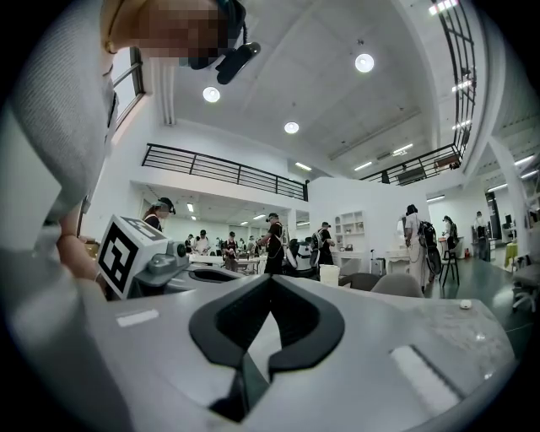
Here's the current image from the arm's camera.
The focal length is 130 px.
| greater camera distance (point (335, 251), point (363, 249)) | Point (335, 251) |
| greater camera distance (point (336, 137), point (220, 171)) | Point (336, 137) |
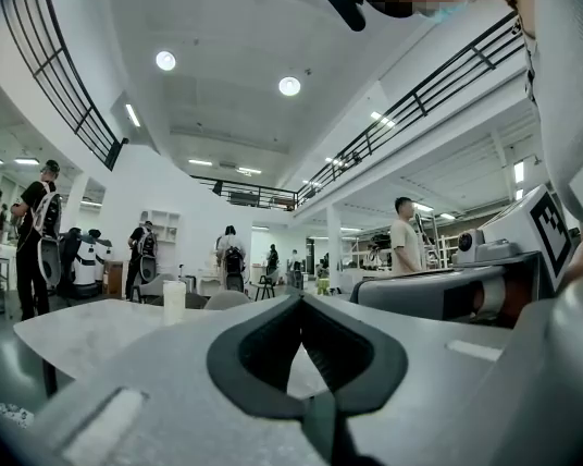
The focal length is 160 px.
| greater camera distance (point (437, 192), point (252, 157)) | Point (252, 157) |
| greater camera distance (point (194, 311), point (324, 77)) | Point (324, 77) |
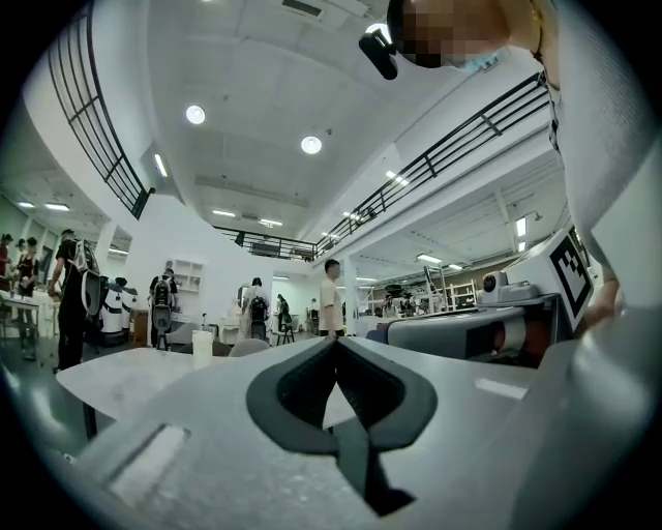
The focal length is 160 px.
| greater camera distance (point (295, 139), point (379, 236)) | Point (295, 139) |
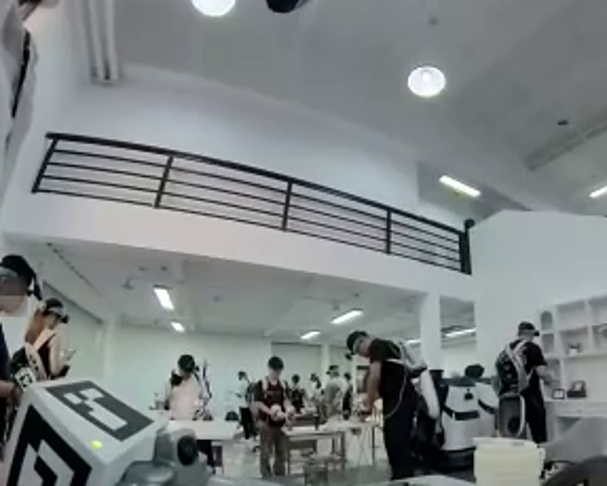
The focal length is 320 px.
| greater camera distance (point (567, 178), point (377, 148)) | Point (567, 178) |
